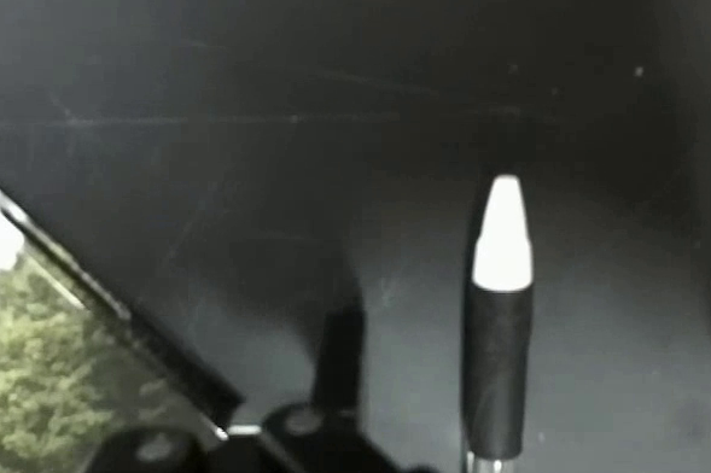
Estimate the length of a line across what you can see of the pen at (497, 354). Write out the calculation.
True span ≈ 1.2 cm
Edge pixels: (462, 353), (528, 356)
Apparent span = √((528 - 462)² + (356 - 353)²) = 66 px
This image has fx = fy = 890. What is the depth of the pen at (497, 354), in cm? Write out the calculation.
Distance = focal length × true span / apparent span = 890 × 1.2 / 66 = 16.2 cm
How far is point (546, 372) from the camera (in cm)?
17.2
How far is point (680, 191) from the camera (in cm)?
16.1
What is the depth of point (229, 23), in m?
0.143
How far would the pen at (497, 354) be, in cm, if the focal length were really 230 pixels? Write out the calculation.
Distance = focal length × true span / apparent span = 230 × 1.2 / 66 = 4.2 cm
